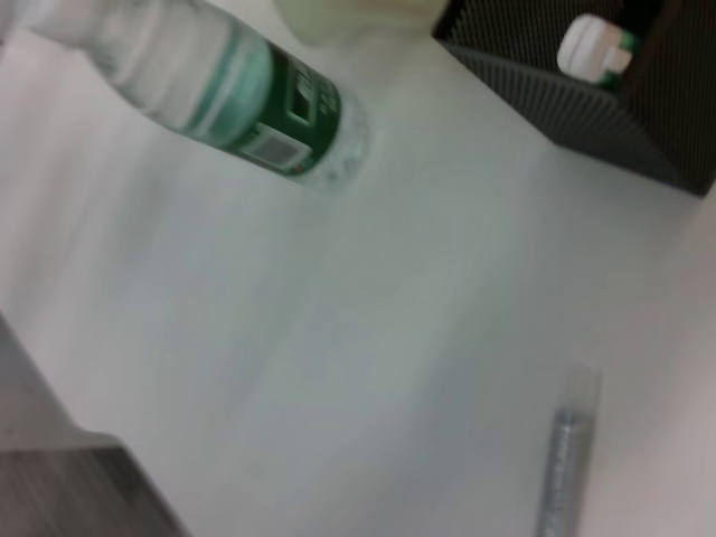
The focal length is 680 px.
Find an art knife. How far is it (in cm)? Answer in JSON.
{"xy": [562, 459], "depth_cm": 27.8}
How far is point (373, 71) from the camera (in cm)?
39.4
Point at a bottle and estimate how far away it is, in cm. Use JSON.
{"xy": [229, 84], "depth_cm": 30.4}
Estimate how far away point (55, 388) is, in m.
0.52
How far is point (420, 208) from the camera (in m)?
0.35
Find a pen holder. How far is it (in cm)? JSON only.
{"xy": [638, 113], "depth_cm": 20.3}
